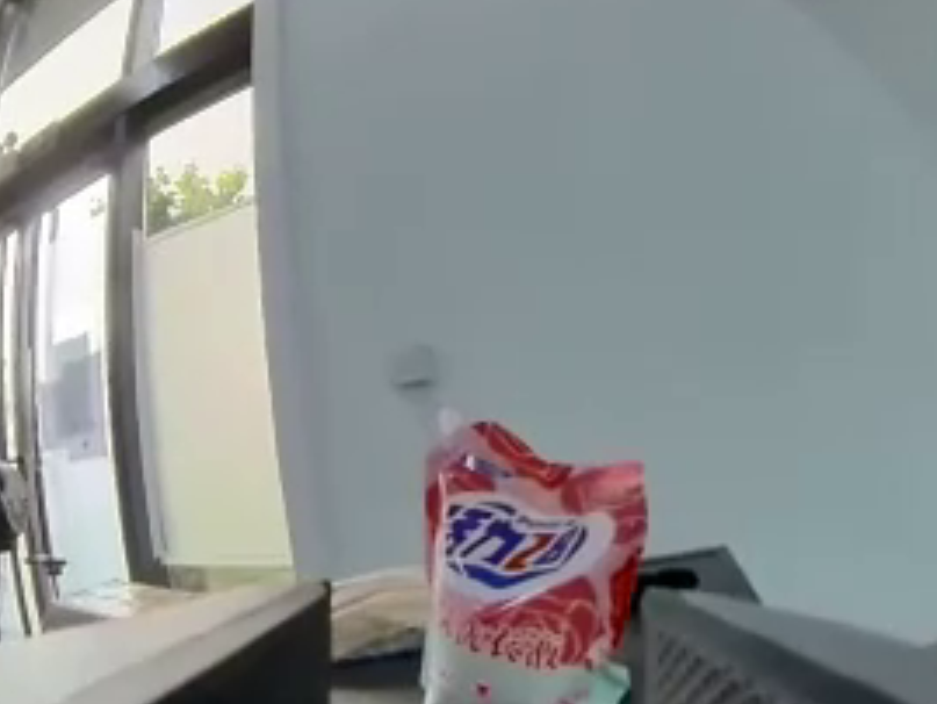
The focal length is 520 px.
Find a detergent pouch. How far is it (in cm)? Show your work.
Position in the image: (531, 541)
Edges: (430, 570), (636, 577)
Span in the image = √((636 - 430)² + (577 - 570)²) = 206 px
Real span ≈ 17.5 cm
Distance from the camera = focal length · real span / span in the image = 520 · 17.5 / 206 = 44.2 cm
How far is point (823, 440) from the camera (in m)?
0.965
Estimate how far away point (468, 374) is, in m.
1.134
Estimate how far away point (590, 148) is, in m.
1.127
